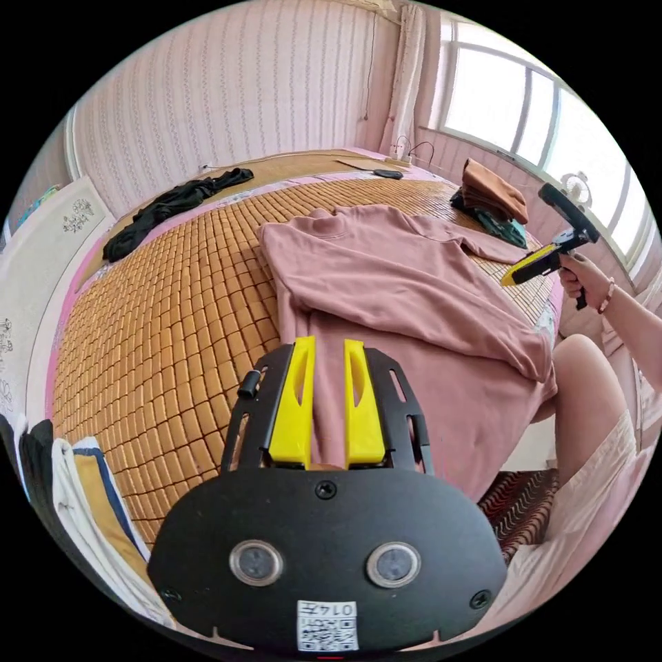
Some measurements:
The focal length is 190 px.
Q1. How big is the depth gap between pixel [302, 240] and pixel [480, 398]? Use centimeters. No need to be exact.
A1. Approx. 13 centimeters

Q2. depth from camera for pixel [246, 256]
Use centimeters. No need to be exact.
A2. Approx. 33 centimeters

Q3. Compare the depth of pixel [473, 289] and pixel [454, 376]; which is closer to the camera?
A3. Pixel [454, 376]

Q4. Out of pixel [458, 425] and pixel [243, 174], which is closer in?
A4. Pixel [458, 425]

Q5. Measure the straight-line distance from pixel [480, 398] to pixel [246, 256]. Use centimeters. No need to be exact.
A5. Approx. 44 centimeters

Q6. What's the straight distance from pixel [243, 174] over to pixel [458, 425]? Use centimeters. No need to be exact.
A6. Approx. 110 centimeters

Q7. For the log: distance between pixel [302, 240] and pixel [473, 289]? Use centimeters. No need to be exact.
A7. Approx. 33 centimeters

